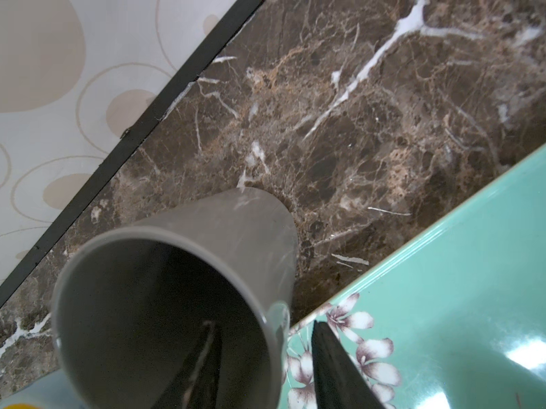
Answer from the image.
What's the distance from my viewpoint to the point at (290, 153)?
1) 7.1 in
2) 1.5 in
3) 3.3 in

1

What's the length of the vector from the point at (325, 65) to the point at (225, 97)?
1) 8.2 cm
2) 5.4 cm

1

